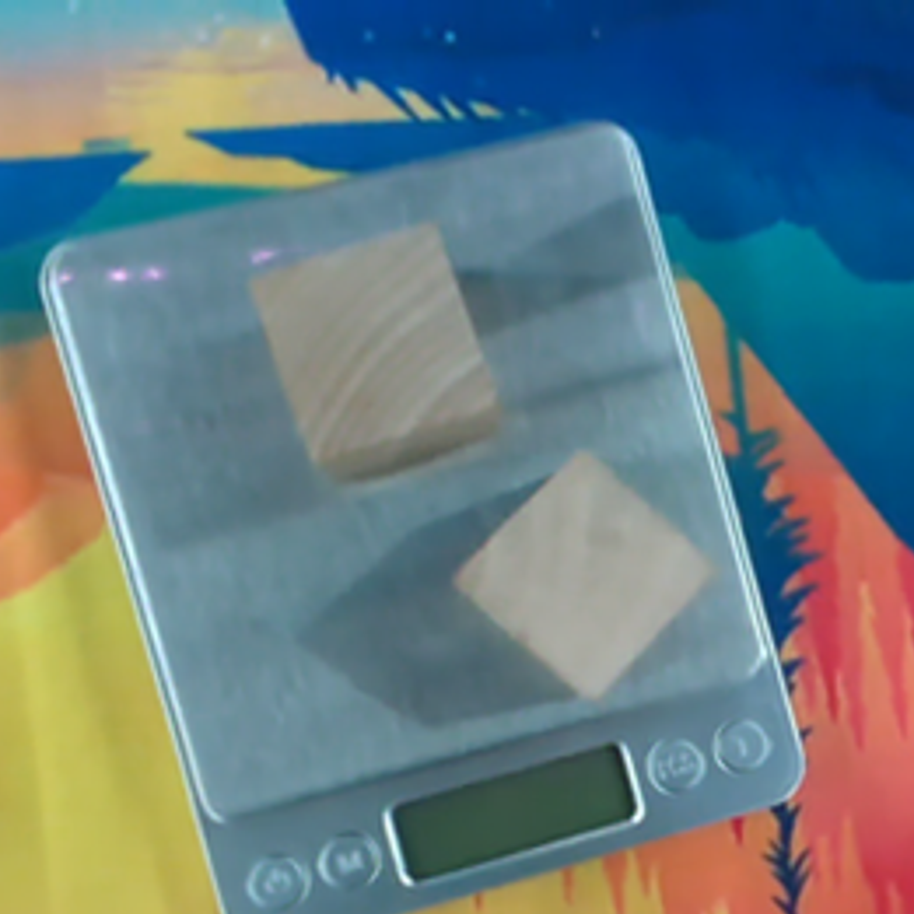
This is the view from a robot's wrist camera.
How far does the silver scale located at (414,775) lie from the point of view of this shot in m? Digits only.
0.278
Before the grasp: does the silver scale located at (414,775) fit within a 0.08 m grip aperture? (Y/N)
N
